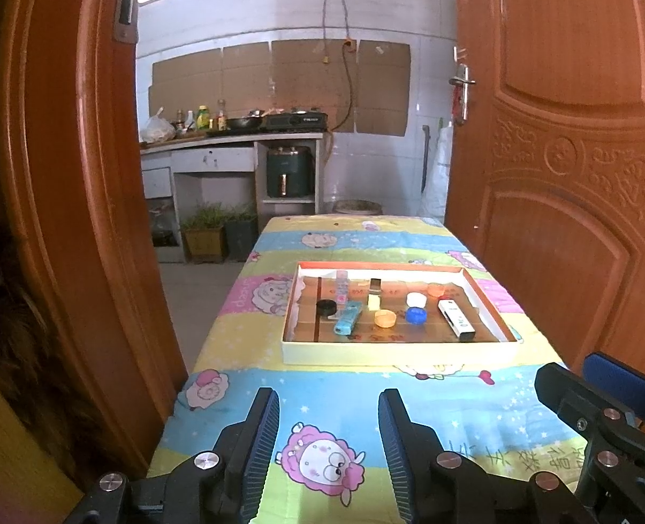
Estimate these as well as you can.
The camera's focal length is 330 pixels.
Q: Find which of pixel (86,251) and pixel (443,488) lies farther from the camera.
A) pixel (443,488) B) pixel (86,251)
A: B
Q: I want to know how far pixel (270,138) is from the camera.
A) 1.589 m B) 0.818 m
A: A
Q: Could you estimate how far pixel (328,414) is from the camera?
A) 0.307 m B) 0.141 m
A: A
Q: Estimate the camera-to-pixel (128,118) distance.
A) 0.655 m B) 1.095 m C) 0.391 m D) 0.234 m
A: D
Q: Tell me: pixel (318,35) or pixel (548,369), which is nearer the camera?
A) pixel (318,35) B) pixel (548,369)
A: B
